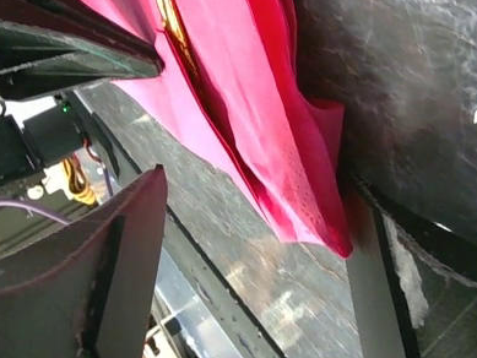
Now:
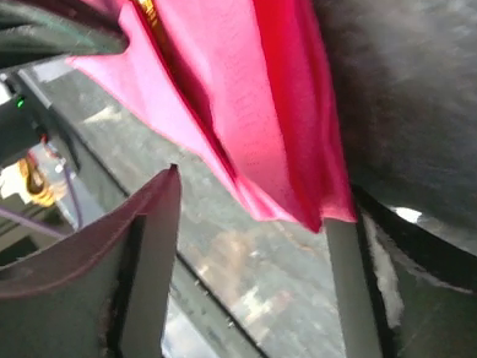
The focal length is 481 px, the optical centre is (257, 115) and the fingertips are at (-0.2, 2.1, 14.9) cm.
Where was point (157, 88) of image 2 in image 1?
[188, 111]
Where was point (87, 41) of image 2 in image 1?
[125, 66]
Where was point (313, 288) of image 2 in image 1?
[336, 309]
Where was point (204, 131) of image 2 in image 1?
[233, 156]
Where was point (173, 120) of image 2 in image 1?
[203, 141]
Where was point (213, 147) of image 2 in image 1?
[239, 168]
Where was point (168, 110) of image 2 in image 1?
[199, 132]
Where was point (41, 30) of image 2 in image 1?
[83, 56]
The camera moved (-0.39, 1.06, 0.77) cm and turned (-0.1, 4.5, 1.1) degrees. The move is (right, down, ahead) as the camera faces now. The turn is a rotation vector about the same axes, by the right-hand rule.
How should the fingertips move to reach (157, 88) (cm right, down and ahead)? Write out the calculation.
Same point in image 1: (188, 111)
Lens distortion: small
Without the rotation = (188, 111) rotated by (0.1, -4.5, -1.1) degrees = (149, 112)
Disparity in y = 112 - 88 = 24 px
Pixels from centre = 112 - 115 = -3 px
Depth = (focal length × move down - pixels from centre × move ahead) / disparity = (481 × 1.06 - (-3) × 0.77) / 24 = (509.86 - (-2.31)) / 24 = 512.17 / 24 = 21.3 cm
Right of the camera = (x - centre x) × depth / focal length = (157 - 257) × 21.3 / 481 = -4.4 cm
Down from the camera = (y - centre y) × depth / focal length = (88 - 115) × 21.3 / 481 = -1.2 cm
Offset = (right, down, depth) - fingertips = (-4.4, -1.2, 21.3) - (-0.2, 2.1, 14.9) = (-4.2, -3.3, 6.4) cm
Between the fingers? no
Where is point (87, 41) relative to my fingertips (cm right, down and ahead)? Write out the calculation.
Same point in image 1: (125, 66)
Lens distortion: small
Without the rotation = (125, 66) rotated by (0.1, -4.5, -1.1) degrees = (82, 67)
Disparity in y = 67 - 41 = 26 px
Pixels from centre = 67 - 115 = -48 px
Depth = (focal length × move down - pixels from centre × move ahead) / disparity = (481 × 1.06 - (-48) × 0.77) / 26 = (509.86 - (-36.96)) / 26 = 546.82 / 26 = 21.0 cm
Right of the camera = (x - centre x) × depth / focal length = (87 - 257) × 21.0 / 481 = -7.4 cm
Down from the camera = (y - centre y) × depth / focal length = (41 - 115) × 21.0 / 481 = -3.2 cm
Offset = (right, down, depth) - fingertips = (-7.4, -3.2, 21.0) - (-0.2, 2.1, 14.9) = (-7.2, -5.3, 6.1) cm
Between the fingers? no
